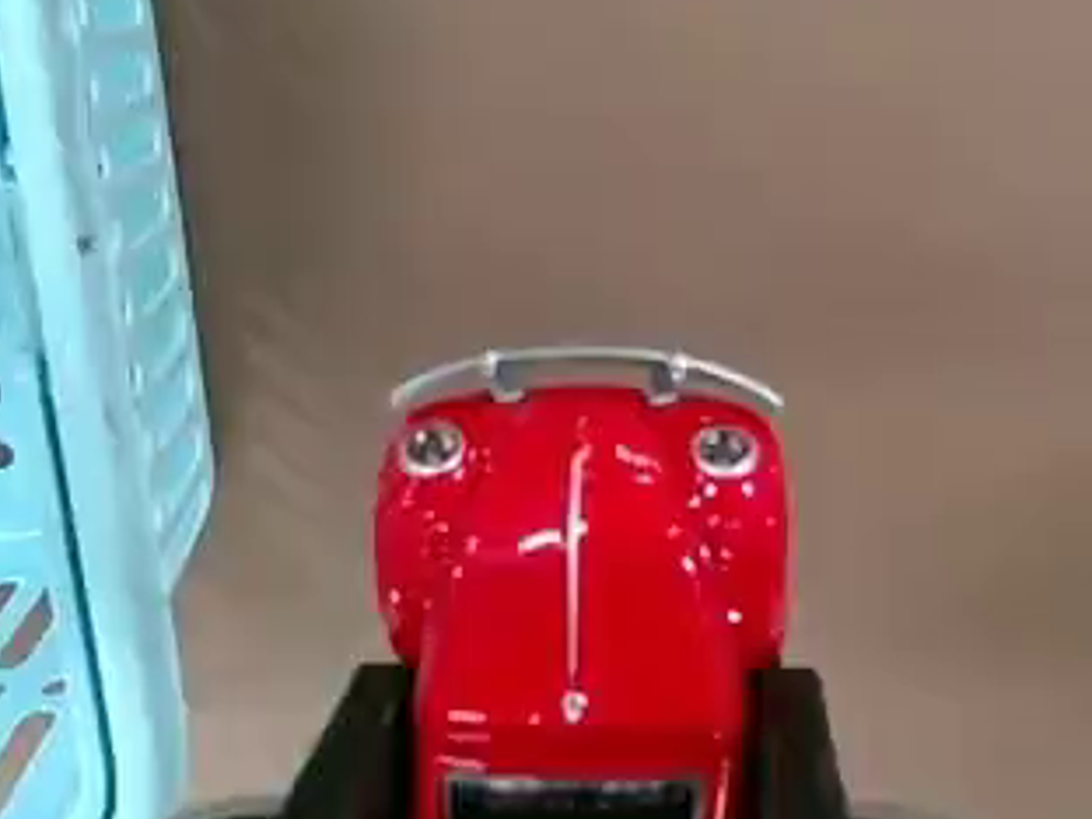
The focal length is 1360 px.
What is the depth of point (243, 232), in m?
0.437
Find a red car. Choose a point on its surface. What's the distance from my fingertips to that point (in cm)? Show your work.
Where the fingertips would meet: pixel (592, 736), depth ≈ 15.6 cm
Red car: pixel (582, 505), depth ≈ 13.8 cm
Forward = object depth - fingertip depth = 13.8 - 15.6 = -1.8 cm
Right of the fingertips ≈ 0.0 cm
Down from the fingertips ≈ -2.9 cm
Distance = sqrt(forward^2 + right^2 + down^2) = sqrt((-1.8)^2 + 0.0^2 + (-2.9)^2) = 3.4 cm
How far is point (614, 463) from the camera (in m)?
0.141
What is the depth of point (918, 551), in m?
0.475
